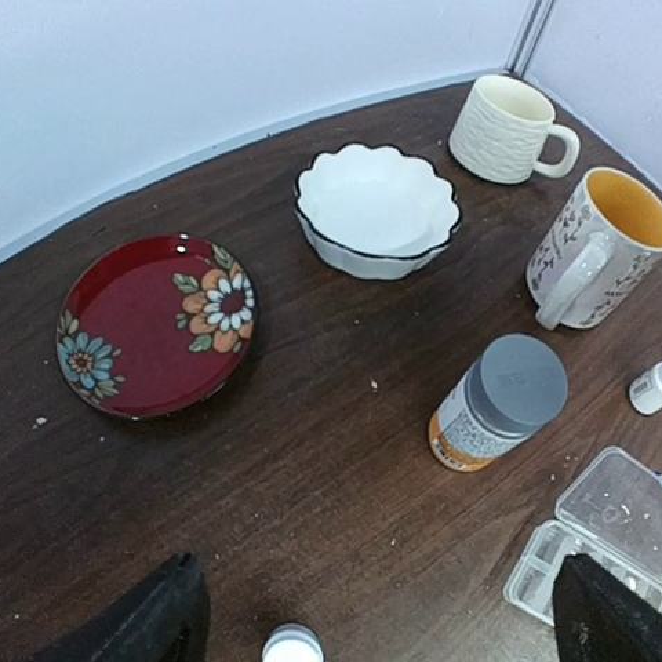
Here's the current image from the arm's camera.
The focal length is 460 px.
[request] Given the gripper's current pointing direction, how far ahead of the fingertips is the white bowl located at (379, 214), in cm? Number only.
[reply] 35.5
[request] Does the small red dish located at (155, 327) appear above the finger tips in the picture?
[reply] yes
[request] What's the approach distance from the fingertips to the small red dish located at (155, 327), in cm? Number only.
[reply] 23.2
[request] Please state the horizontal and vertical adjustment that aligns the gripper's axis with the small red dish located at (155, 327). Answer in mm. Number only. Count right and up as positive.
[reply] -170, -33
